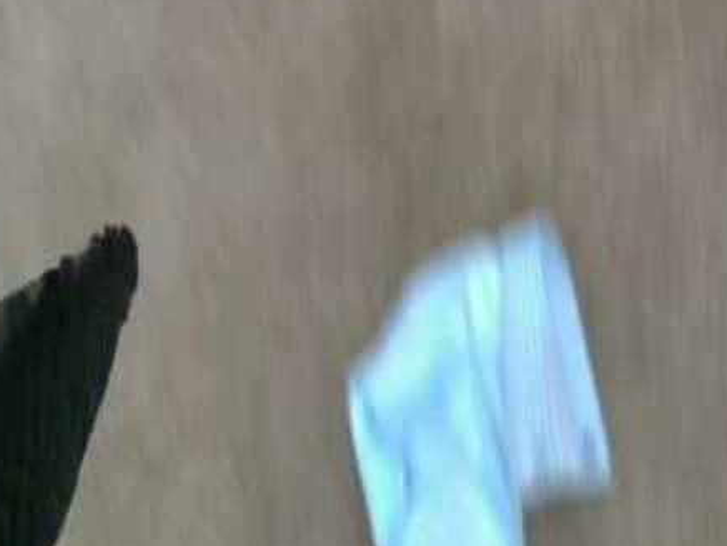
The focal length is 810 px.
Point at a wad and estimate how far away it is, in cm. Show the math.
Pixel: (478, 425)
Edges: (360, 477), (604, 425)
Size in pixels = √((604 - 360)² + (477 - 425)²) = 249 px
Actual size ≈ 9.0 cm
Distance from the camera = focal length · actual size / size in pixels = 810 · 9.0 / 249 = 29.3 cm
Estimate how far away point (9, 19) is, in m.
0.336
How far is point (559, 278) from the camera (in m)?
0.300
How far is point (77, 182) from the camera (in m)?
0.321
